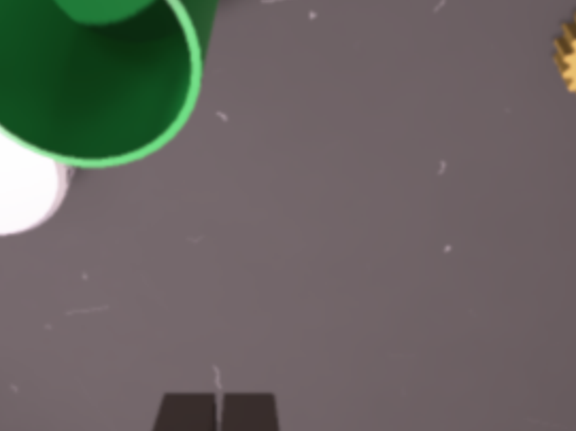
Estimate depth: the mug at [88, 15]. In mm, please. Digits only.
Answer: 386
Which is closest to the camera between the surface at [479, 56] and the surface at [400, 245]?
Answer: surface at [479, 56]
Say which is nearer to the lens: the surface at [498, 77] or the surface at [283, 410].
Answer: surface at [498, 77]
How far off is the mug at [88, 15] from the surface at [400, 245] in mm? Digits only.
Answer: 211
How far does the surface at [296, 136] lie from the point of view of this shot in mm? Digits only.
Answer: 428
